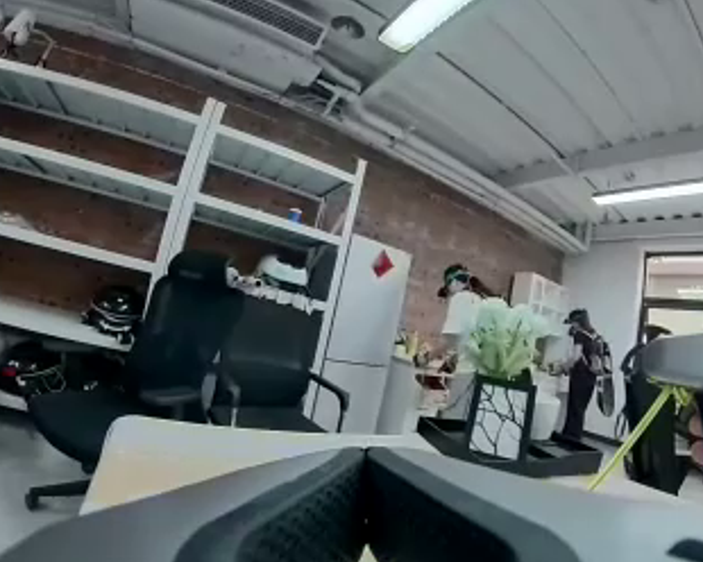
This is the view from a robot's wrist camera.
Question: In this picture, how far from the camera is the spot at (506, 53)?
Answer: 1889 mm

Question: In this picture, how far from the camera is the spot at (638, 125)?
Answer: 2074 mm

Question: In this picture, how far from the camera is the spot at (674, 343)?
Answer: 141 mm

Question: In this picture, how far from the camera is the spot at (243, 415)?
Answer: 1441 mm

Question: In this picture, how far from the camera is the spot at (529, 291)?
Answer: 3575 mm

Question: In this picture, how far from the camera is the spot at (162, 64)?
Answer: 2102 mm

